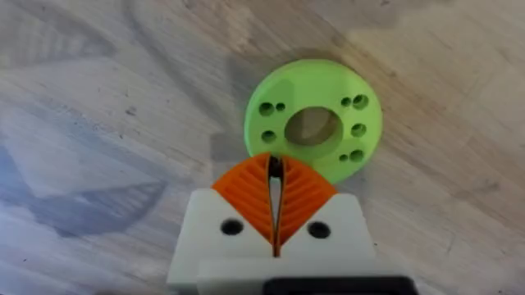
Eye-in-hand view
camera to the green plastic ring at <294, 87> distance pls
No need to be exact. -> 177 mm
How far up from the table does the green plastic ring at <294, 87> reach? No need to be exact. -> 22 mm
